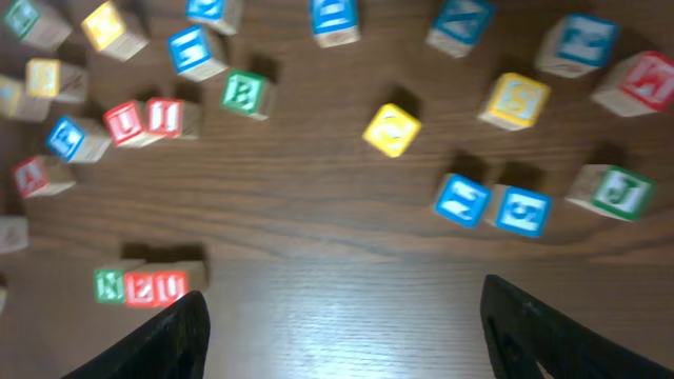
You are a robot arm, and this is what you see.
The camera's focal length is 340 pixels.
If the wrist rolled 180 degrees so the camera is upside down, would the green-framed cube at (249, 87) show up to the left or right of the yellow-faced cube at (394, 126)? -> Right
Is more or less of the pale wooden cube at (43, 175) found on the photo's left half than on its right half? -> More
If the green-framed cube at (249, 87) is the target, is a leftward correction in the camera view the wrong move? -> No
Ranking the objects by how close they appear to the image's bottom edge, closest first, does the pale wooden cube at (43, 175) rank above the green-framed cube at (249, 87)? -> Yes
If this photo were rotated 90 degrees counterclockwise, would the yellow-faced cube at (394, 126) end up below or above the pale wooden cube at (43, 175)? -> Above
